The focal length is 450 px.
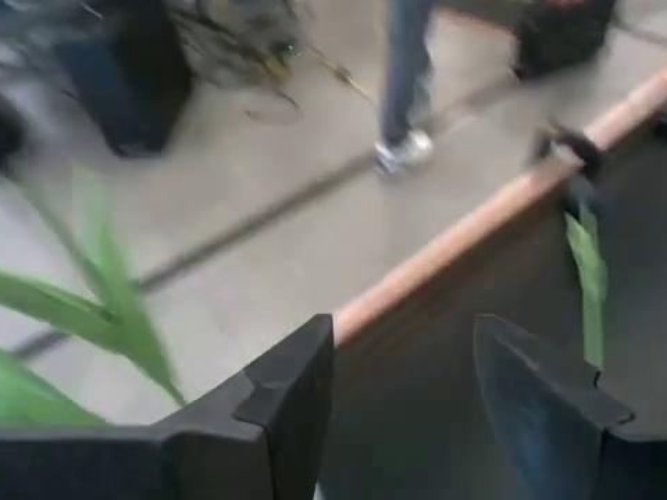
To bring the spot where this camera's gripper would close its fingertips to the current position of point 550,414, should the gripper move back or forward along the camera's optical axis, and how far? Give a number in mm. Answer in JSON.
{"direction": "back", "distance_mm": 41}

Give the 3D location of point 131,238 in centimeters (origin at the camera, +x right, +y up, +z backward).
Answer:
(-77.9, 4.5, -179.6)

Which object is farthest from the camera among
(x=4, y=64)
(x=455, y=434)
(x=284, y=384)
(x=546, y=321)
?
(x=4, y=64)

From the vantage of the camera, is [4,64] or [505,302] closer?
[505,302]

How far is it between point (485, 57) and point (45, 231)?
7.561 feet

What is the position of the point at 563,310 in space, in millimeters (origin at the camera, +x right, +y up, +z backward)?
(215, -57, -405)

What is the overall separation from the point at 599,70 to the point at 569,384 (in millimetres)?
2697

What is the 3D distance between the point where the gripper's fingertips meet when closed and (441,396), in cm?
28.7

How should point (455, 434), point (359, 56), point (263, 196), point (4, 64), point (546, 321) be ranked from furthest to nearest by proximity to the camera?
point (359, 56), point (4, 64), point (263, 196), point (546, 321), point (455, 434)

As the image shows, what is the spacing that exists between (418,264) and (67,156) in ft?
7.509

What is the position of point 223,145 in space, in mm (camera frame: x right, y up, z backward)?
(-515, 492, -2161)

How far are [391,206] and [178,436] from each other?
5.704 feet

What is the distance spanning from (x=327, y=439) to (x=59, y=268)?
1.699 metres

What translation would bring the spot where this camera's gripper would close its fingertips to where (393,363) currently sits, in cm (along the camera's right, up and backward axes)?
(3.6, -8.0, -28.6)

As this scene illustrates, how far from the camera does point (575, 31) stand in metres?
2.053

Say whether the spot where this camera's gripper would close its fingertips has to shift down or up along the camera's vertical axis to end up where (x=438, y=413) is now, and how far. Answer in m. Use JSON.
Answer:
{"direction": "down", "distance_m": 0.112}

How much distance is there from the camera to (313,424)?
0.265ft

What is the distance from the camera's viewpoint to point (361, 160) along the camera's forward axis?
6.431ft

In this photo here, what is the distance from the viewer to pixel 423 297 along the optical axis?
43.1cm

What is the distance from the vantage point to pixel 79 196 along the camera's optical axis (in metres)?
2.017

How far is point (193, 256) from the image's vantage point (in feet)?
5.570

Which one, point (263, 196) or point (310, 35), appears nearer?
point (263, 196)

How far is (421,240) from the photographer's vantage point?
1.610 m

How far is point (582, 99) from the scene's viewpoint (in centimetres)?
206.8

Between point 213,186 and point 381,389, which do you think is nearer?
point 381,389

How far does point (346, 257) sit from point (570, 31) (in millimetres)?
1573

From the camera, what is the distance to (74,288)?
163.5 cm
